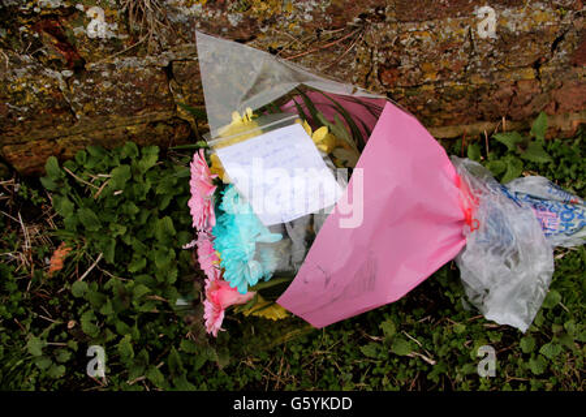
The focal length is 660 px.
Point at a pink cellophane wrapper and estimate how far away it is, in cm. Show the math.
Pixel: (384, 230)
Edges: (319, 326), (436, 143)
Apparent size = √((436 - 319)² + (326 - 143)²) = 217 px
Physical size ≈ 23.6 cm
Distance from the camera = focal length × physical size / apparent size = 660 × 23.6 / 217 = 71.8 cm
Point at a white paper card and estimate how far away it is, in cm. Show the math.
Pixel: (280, 175)
Edges: (218, 149), (337, 198)
Apparent size = √((337 - 218)² + (198 - 149)²) = 129 px
Physical size ≈ 13.6 cm
Distance from the camera = focal length × physical size / apparent size = 660 × 13.6 / 129 = 69.6 cm
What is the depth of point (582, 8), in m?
0.88
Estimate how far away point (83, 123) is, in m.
0.96
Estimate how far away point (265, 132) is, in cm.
71.9
